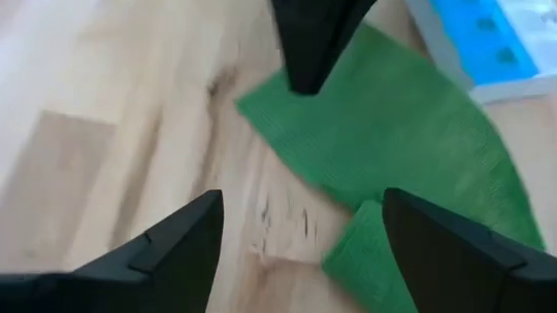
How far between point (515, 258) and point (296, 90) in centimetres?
13.2

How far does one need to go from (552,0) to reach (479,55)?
0.268ft

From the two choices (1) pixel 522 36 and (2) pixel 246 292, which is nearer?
(2) pixel 246 292

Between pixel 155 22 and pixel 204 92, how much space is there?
6.4 cm

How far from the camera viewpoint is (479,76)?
0.659ft

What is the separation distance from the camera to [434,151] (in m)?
0.20

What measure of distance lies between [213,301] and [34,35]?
0.20 m

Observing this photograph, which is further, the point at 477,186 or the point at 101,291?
the point at 477,186

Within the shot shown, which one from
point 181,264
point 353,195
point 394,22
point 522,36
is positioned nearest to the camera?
point 181,264

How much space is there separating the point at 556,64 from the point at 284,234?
19.8 cm

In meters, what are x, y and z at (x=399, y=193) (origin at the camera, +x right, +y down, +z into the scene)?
(0.036, 0.011, 0.100)

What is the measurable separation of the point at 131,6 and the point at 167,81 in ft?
0.22

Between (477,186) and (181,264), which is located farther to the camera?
(477,186)

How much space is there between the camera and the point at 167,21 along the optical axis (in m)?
0.22

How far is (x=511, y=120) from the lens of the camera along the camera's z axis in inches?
9.01

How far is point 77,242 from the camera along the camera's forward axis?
0.17m

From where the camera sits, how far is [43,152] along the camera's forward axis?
0.591ft

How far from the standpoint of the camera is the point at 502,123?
22.7cm

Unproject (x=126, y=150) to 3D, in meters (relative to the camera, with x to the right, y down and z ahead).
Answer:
(-0.086, -0.003, 0.187)

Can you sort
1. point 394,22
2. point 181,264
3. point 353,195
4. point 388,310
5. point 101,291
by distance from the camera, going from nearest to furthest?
point 101,291, point 181,264, point 388,310, point 353,195, point 394,22

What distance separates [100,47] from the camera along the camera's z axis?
208 mm

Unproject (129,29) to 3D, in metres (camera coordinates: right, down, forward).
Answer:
(-0.098, -0.084, 0.216)

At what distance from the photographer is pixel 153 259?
6.2 cm
